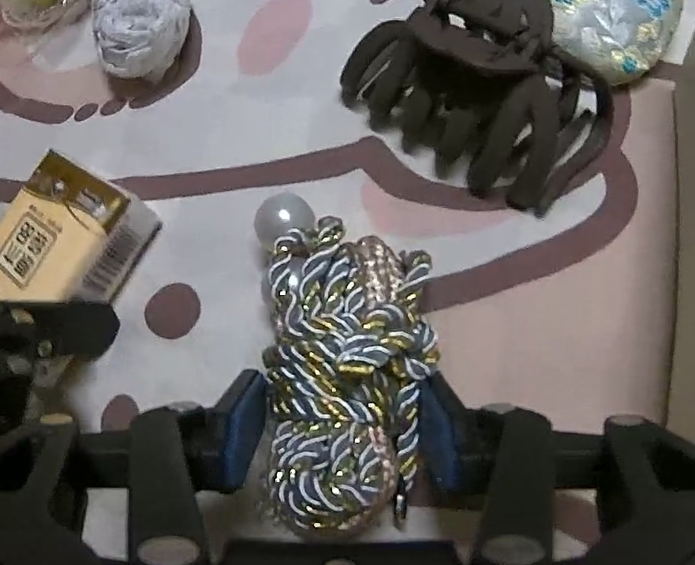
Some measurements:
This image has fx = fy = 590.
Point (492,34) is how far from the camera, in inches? 6.6in
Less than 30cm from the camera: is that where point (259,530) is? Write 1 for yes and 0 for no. 1
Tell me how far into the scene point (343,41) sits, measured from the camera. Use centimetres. 22.8cm
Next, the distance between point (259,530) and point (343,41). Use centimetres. 18.6cm
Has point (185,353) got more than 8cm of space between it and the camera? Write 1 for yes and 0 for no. 1
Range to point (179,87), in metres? 0.235m
